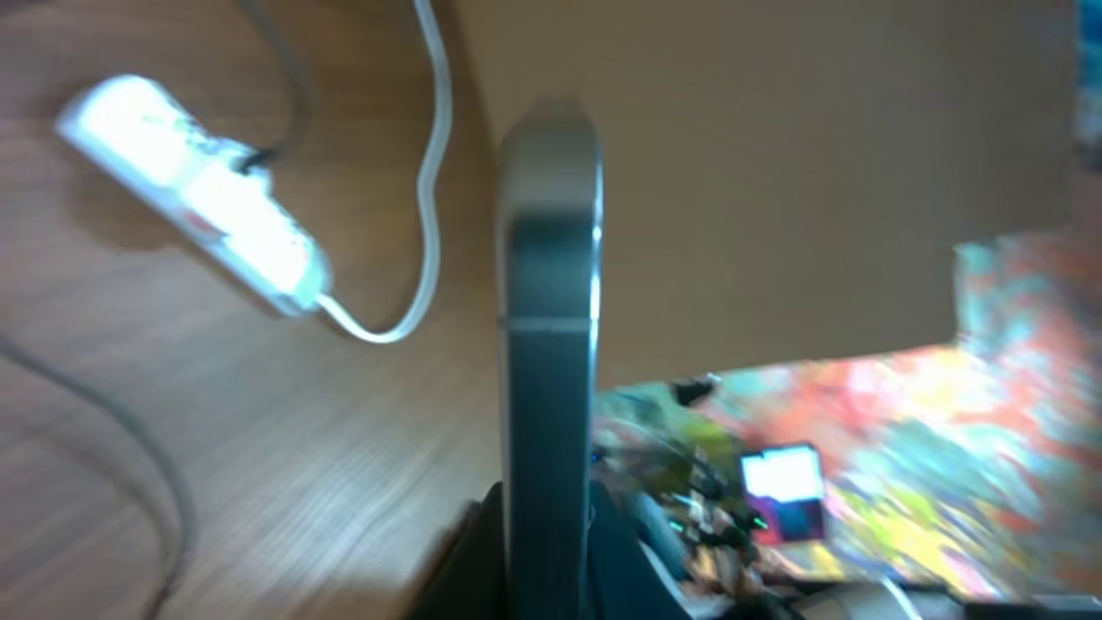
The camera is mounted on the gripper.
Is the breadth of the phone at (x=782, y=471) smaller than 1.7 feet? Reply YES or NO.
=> YES
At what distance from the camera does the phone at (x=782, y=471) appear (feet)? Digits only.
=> 7.8
